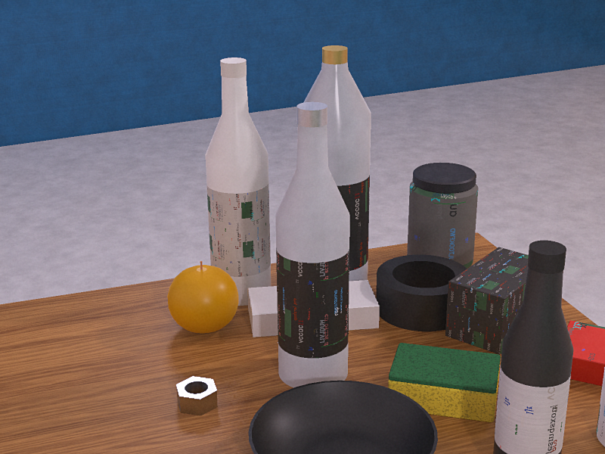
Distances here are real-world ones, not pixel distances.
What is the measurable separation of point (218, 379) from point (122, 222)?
2223 mm

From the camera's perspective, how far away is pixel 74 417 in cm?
97.5

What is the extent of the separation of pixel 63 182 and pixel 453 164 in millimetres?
2513

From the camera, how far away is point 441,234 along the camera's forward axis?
4.082 ft

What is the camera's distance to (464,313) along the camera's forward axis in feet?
3.59

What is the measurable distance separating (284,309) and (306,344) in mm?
43

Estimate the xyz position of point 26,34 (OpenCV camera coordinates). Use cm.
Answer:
(-110.5, -77.1, 383.5)

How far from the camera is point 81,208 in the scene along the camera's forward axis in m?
3.31

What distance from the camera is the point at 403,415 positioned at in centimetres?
93.5

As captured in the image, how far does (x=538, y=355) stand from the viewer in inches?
31.50

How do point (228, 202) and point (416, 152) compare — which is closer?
point (228, 202)

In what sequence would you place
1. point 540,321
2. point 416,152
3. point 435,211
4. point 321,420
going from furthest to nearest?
point 416,152, point 435,211, point 321,420, point 540,321

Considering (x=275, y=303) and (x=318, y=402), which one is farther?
(x=275, y=303)

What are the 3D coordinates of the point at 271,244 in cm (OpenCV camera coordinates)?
(-9.9, 5.4, 302.0)

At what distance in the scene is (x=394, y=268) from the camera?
46.49 inches

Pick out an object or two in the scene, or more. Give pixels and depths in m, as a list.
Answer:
- bottle (536,362): 0.801 m
- nut (197,396): 0.972 m

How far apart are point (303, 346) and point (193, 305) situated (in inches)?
6.31

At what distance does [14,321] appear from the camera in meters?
1.16
